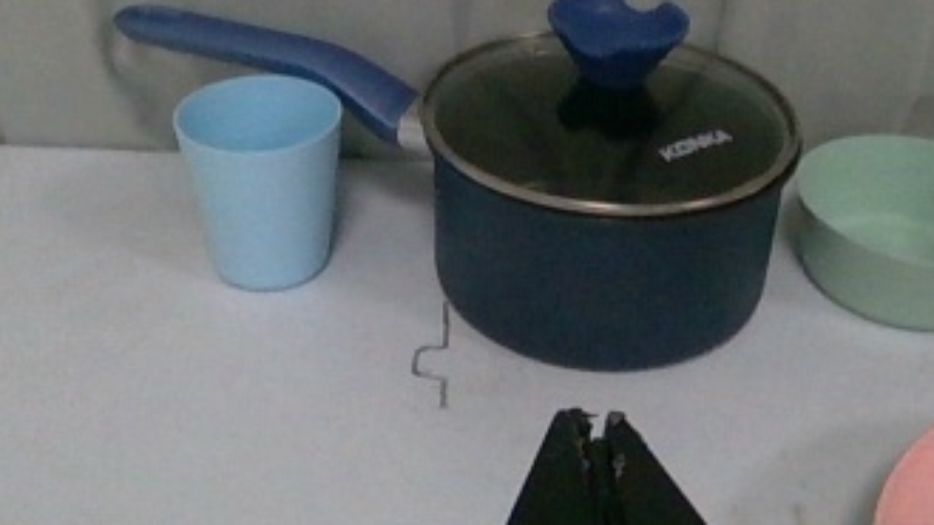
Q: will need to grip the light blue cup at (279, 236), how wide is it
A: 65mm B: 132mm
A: A
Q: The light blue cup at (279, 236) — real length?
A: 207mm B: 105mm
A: B
